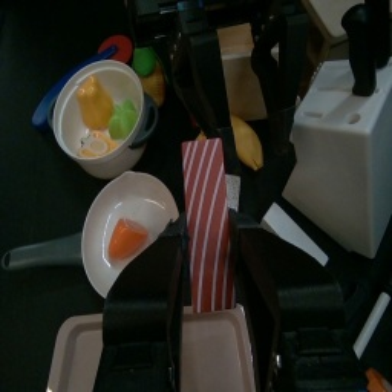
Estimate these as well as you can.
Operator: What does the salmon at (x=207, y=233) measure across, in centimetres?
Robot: 2.2 centimetres
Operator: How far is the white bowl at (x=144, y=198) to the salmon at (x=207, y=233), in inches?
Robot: 7.4 inches
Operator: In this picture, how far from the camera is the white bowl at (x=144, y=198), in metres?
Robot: 0.299 metres
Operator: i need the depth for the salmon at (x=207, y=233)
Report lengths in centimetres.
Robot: 12.6 centimetres
